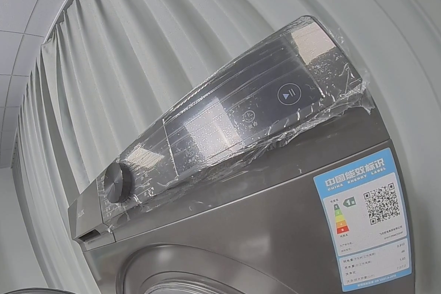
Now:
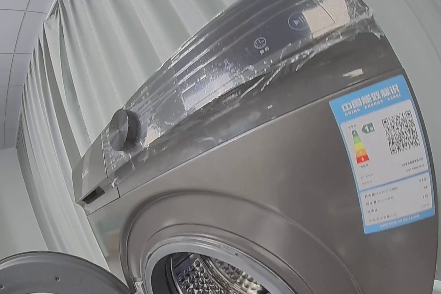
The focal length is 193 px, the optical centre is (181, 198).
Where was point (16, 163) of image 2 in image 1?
[10, 184]
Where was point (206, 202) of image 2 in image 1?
[197, 256]
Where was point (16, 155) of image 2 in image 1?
[11, 176]
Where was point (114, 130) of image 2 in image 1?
[109, 182]
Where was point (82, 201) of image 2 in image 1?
[78, 239]
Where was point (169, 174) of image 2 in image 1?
[163, 229]
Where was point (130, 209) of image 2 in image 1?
[126, 254]
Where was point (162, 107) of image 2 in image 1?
[155, 166]
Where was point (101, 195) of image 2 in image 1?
[97, 236]
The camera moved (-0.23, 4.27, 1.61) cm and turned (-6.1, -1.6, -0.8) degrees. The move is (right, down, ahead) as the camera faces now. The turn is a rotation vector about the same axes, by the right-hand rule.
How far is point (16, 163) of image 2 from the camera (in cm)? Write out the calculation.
Match in image 1: (10, 184)
Lens distortion: too large to triangulate
Depth ≈ 313.5 cm
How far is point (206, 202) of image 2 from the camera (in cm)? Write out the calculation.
Match in image 1: (197, 256)
Lens distortion: small
Without the rotation = (197, 256) rotated by (6.1, 1.6, 0.8) degrees = (201, 235)
Disparity in y = 235 − 202 = 33 px
Pixels from centre = 235 − 198 = 37 px
Depth = (focal length × move down − pixels from centre × move ahead) ÷ disparity = (193 × 4.27 − 37 × 1.61) ÷ 33 = (824.11 − 59.57) ÷ 33 = 764.54 ÷ 33 = 23.2 cm
